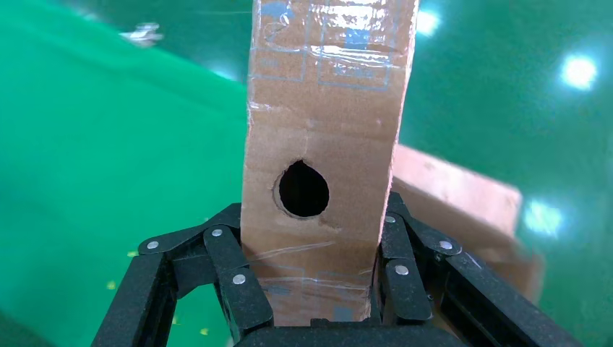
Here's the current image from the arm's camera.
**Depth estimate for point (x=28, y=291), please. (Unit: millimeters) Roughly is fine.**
Relative to the camera, point (x=28, y=291) sits at a depth of 525 millimetres.

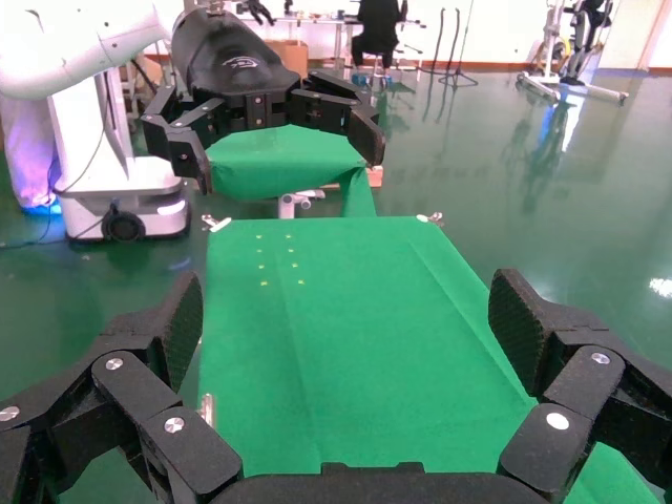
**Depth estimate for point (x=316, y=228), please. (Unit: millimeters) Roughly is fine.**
Relative to the camera, point (x=316, y=228) sits at a depth of 1043 millimetres.

